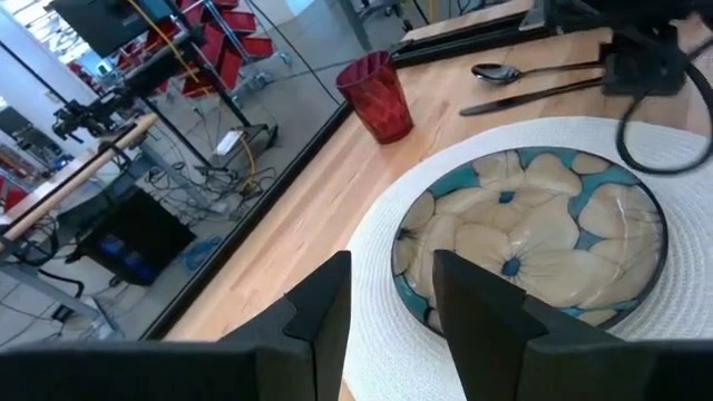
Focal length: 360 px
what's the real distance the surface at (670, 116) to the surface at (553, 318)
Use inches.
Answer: 16 in
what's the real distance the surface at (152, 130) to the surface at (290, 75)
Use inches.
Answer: 75 in
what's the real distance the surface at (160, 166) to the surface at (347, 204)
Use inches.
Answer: 100 in
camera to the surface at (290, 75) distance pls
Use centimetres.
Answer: 420 cm
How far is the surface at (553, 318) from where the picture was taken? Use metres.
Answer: 0.06 m
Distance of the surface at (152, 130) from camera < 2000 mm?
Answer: No
